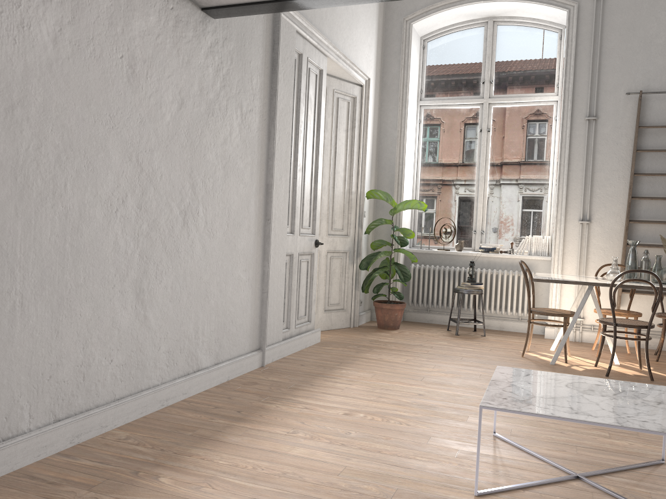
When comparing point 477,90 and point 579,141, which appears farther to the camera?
point 477,90

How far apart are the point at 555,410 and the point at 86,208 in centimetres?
235

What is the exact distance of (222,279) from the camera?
4044mm

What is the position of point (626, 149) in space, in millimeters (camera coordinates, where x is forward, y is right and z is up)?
(6343, 3230, 1153)

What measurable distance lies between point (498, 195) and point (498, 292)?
50.0 inches

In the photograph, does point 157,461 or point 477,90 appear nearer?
point 157,461

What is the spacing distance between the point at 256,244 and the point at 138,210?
1387mm

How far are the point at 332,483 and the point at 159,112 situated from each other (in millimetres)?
2209

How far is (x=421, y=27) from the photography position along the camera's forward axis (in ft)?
24.0

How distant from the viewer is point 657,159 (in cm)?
624

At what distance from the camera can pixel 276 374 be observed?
4.38m

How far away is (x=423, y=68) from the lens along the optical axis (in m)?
7.62

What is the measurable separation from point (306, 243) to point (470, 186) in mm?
2965

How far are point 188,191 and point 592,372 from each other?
3707 mm

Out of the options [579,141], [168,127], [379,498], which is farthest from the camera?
[579,141]

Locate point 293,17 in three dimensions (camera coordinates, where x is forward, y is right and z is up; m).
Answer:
(4.84, -0.33, 1.99)

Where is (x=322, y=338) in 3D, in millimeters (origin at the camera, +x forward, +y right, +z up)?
(5955, -111, -872)

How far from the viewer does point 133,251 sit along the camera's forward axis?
3.16 metres

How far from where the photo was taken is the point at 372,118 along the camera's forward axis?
7078mm

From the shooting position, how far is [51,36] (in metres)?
2.58

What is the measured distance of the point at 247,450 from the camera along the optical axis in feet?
9.34

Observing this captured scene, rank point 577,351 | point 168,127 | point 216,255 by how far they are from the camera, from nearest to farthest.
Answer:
point 168,127 → point 216,255 → point 577,351
